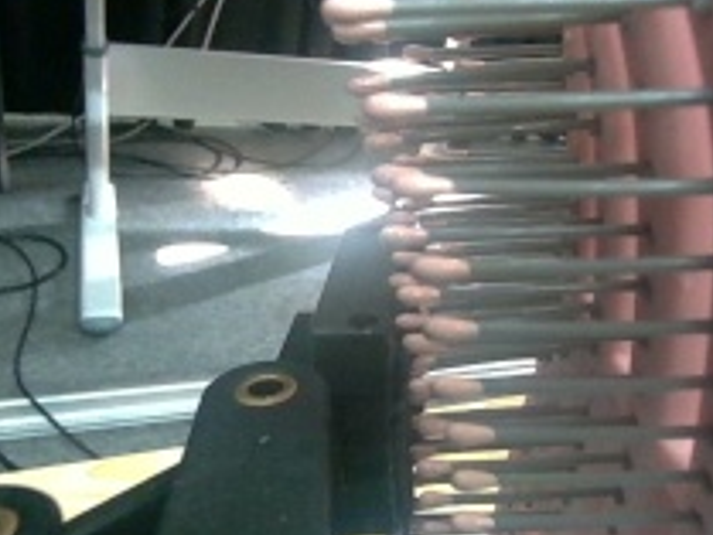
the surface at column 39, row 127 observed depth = 194 centimeters
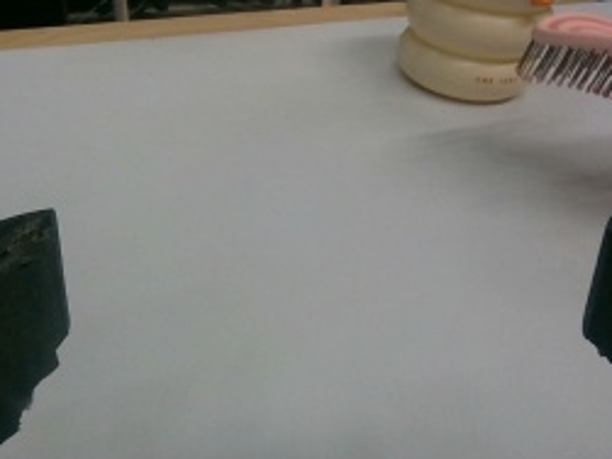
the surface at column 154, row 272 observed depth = 23 centimeters
